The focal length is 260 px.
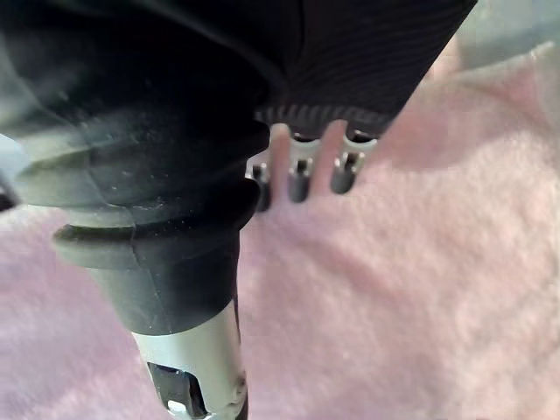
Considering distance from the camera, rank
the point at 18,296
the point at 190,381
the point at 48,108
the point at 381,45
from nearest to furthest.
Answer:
the point at 48,108
the point at 381,45
the point at 190,381
the point at 18,296

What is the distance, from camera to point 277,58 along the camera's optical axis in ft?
0.201

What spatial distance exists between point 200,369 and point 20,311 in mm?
221

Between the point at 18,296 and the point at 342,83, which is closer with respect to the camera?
the point at 342,83

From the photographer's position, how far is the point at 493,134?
24.4 centimetres

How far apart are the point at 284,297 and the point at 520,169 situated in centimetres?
24.8

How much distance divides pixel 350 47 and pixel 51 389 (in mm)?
324

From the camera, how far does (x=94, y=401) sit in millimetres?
228

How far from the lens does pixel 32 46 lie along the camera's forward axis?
39 mm

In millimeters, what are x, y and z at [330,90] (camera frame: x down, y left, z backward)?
(-40, -18, -82)

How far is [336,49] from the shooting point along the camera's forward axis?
0.066 metres

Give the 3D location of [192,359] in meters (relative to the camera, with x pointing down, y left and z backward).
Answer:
(0.045, 0.026, -0.086)

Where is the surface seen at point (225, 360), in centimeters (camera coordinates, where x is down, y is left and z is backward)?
(4.9, 1.7, -9.4)

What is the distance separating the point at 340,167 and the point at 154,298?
16.3cm

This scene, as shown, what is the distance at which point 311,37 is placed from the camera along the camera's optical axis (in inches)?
2.37

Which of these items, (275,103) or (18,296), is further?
(18,296)

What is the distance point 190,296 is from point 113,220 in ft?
0.097

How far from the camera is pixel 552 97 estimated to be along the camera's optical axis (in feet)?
0.786

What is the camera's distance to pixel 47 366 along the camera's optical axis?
8.64 inches

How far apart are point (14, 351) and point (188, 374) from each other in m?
0.233

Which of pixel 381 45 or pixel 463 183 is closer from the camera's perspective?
pixel 381 45

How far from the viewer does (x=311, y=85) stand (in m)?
0.078

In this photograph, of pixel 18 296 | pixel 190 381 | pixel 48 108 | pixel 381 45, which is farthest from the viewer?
pixel 18 296
